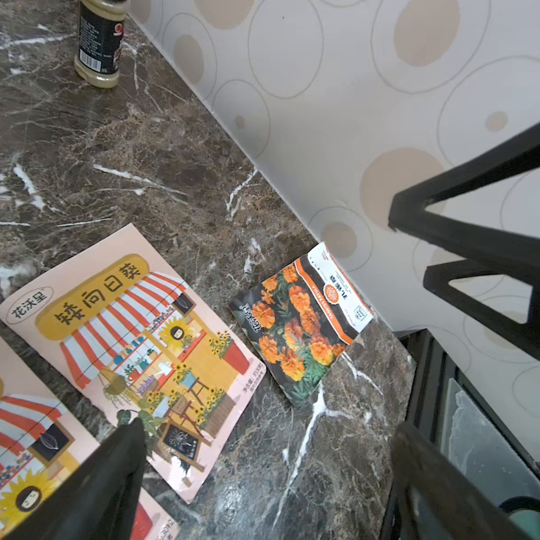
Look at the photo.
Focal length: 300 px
The approach-axis offset between the TCP and the marigold packet at <302, 316> is 211 mm.
Relative to my fingers, the marigold packet at <302, 316> is on my right.
